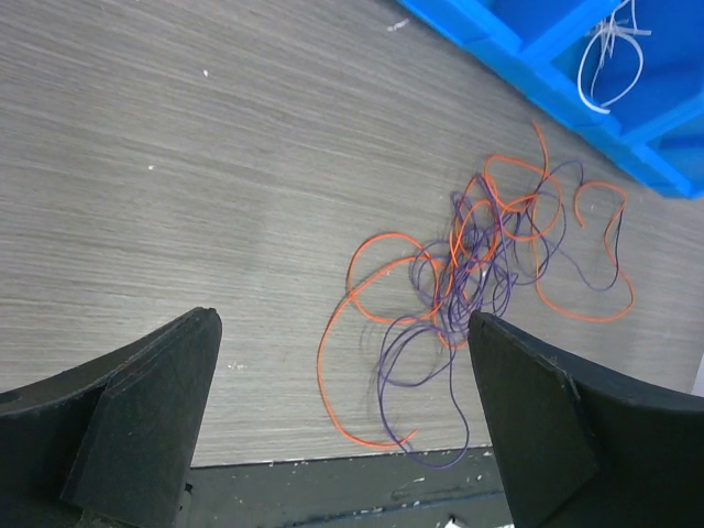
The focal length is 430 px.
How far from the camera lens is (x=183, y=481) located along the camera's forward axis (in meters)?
0.117

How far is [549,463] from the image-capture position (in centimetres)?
9.0

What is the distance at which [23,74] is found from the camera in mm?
242

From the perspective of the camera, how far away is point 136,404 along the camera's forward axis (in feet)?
0.296

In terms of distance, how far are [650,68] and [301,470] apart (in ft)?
1.597

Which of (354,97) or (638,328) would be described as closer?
(354,97)

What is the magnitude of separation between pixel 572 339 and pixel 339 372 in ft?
1.028

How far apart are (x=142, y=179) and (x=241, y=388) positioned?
17.0 centimetres

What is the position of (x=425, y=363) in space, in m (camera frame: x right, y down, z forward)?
(0.070, 0.094, 0.418)

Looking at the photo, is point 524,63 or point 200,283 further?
point 524,63

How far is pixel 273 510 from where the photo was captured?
1.204ft

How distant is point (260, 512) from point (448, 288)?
25.7cm

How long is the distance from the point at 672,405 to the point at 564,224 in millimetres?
442

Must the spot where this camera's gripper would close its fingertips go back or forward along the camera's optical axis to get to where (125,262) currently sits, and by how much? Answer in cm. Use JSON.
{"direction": "forward", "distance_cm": 13.4}

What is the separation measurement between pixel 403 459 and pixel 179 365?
0.367 metres

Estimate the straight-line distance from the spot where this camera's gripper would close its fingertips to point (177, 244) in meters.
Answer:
0.191

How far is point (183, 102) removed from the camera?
28.2 centimetres

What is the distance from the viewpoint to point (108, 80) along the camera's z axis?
261 millimetres

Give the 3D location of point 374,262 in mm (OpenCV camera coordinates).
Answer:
(18, -3, 372)

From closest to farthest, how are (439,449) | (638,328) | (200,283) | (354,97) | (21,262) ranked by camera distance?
(21,262) → (200,283) → (354,97) → (439,449) → (638,328)

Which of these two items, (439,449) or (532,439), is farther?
(439,449)

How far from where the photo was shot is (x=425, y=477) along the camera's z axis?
1.459ft

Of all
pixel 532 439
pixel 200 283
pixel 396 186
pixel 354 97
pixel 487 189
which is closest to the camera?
pixel 532 439

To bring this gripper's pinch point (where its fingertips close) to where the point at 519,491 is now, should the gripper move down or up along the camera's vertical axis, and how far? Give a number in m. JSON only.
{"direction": "down", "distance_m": 0.037}

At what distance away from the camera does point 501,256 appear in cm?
44.0

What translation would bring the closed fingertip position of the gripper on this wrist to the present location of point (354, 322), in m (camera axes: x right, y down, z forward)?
(0.005, 0.031, 0.224)

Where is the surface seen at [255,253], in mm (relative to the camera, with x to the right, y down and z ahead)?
(-73, -10, 323)
